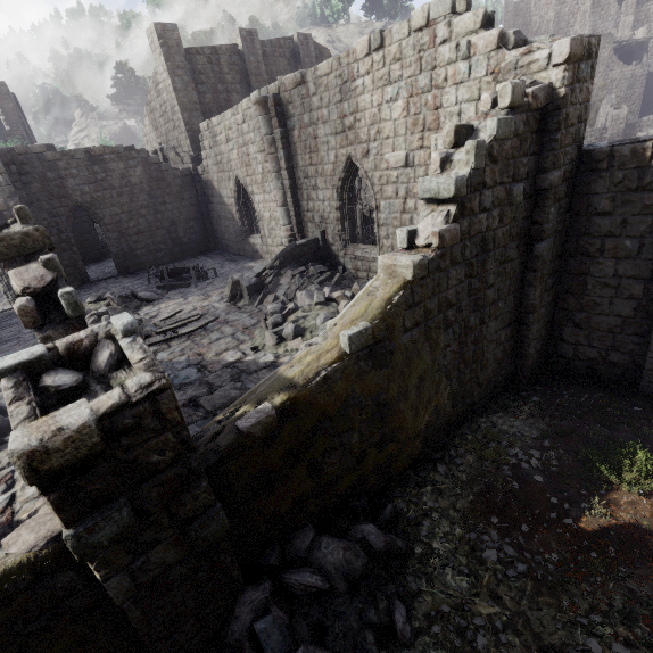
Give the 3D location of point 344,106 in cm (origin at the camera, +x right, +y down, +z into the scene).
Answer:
(53, -683, 1164)

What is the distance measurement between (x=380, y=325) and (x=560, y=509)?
471cm

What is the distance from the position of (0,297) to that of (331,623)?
84.5ft

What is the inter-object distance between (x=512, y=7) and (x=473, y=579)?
74.0 metres

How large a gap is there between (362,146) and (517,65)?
4821 mm

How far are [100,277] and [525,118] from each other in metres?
21.5

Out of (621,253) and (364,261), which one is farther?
(364,261)

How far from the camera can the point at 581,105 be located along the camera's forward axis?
25.6 ft

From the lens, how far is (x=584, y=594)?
5285mm

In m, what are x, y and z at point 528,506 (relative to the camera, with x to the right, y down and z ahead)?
(3.71, 3.33, 6.71)

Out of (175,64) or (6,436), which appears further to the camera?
(175,64)

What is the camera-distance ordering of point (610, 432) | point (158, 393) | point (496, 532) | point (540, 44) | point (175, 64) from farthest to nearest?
point (175, 64) → point (610, 432) → point (540, 44) → point (496, 532) → point (158, 393)

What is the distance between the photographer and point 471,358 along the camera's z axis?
8.40 m

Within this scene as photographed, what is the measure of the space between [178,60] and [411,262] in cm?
2151

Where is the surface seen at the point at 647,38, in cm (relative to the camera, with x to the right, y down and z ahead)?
(3852, -3453, 4653)

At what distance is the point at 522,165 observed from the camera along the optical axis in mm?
7588

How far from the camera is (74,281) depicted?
19.4 m

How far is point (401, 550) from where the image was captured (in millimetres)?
5961

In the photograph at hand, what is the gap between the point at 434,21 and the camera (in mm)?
8740

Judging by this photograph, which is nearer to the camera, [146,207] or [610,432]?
[610,432]

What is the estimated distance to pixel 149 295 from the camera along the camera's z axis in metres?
15.1

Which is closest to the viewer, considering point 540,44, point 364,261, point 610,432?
point 540,44

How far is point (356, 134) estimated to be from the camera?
1165 centimetres
